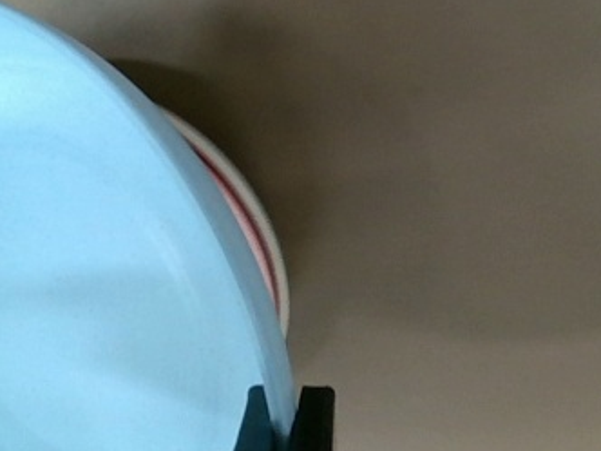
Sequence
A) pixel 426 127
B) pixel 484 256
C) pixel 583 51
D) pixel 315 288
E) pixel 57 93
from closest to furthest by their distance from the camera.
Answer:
pixel 57 93, pixel 583 51, pixel 426 127, pixel 484 256, pixel 315 288

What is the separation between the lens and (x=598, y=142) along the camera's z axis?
272 millimetres

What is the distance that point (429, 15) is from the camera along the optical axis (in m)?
0.269

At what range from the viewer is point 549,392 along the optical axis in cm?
33.6

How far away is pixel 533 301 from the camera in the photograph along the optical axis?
1.038 feet

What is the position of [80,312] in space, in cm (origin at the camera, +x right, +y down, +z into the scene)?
(-6.3, 2.5, 20.7)

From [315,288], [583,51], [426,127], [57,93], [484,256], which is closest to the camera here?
[57,93]

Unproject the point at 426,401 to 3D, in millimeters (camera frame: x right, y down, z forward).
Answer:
(65, 89, 364)

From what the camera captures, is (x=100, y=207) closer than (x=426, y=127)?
Yes

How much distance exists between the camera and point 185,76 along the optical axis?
12.48 inches

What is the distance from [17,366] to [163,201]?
9.0cm

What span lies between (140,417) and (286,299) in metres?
0.135

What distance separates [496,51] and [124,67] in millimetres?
169

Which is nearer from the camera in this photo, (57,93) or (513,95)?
(57,93)

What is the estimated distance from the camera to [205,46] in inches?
12.10

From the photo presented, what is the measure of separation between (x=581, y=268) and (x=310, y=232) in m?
0.124

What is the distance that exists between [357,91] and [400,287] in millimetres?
99

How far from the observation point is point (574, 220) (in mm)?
292

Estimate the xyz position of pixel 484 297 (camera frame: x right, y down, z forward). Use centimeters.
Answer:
(8.5, 3.3, 32.5)

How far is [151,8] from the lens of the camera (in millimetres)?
309

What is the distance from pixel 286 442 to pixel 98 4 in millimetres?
240

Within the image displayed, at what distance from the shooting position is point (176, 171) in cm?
14.4

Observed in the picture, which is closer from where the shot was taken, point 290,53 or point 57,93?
point 57,93
